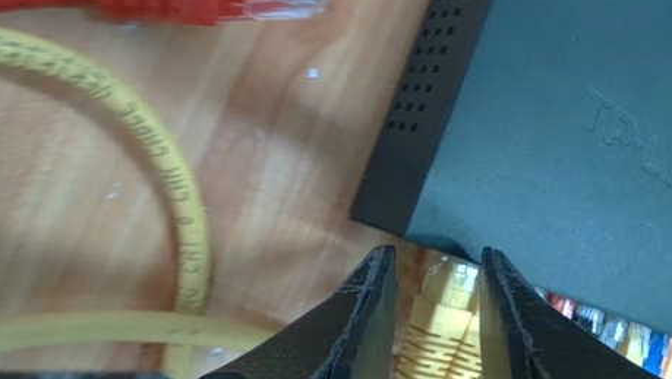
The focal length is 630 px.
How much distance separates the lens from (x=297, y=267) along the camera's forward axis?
159 millimetres

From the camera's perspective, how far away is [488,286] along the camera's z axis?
12.1cm

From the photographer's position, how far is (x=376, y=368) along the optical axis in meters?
0.11

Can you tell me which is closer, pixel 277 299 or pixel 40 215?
pixel 40 215

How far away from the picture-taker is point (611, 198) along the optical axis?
17.0 centimetres

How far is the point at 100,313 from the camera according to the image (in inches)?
5.48

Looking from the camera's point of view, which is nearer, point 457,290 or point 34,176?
point 34,176

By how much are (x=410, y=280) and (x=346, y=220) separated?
24mm

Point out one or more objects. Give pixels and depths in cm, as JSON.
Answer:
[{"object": "yellow plug", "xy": [441, 321], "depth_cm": 15.6}, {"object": "switch", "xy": [583, 109], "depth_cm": 15.9}]

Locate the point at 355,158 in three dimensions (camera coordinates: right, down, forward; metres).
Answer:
(0.005, -0.008, 0.161)

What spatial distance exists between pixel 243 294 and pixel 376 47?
0.07 metres

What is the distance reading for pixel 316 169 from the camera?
0.513 ft

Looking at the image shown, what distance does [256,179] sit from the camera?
0.15 meters

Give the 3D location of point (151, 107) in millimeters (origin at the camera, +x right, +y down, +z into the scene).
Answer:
(-37, -17, 136)

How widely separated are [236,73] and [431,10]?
5.2 centimetres

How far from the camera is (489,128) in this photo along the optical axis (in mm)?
145

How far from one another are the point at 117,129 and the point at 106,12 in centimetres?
2.3

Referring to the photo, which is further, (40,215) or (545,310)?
(40,215)
